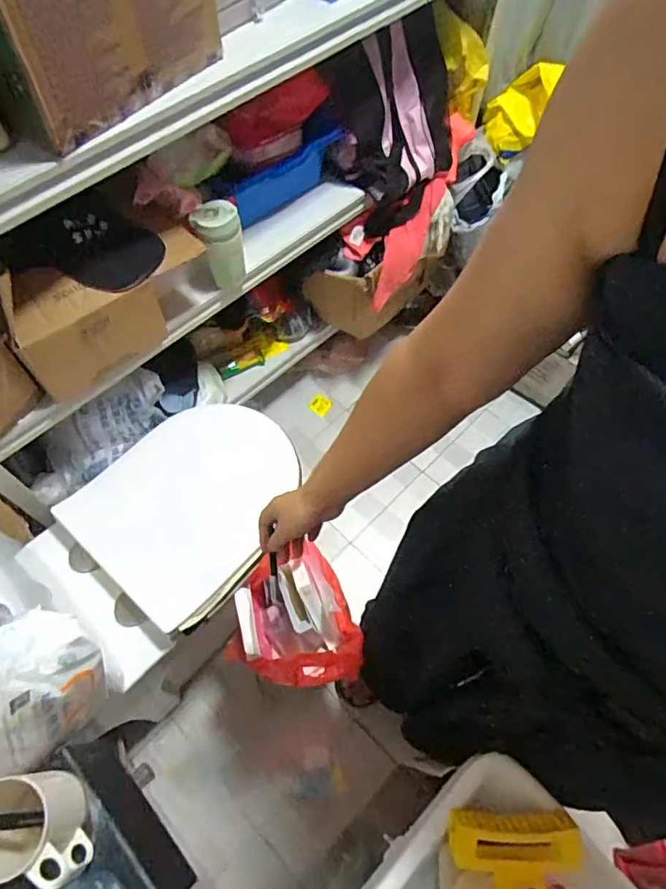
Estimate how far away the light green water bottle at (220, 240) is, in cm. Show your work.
Endpoints: (204, 202), (241, 285)
Actual size ~ 17.2 cm
Size in the image = sqrt((241 - 204)**2 + (285 - 202)**2) = 91 px
Focal length ~ 540 px
Distance = focal length * actual size / size in the image = 540 * 17.2 / 91 = 102.1 cm
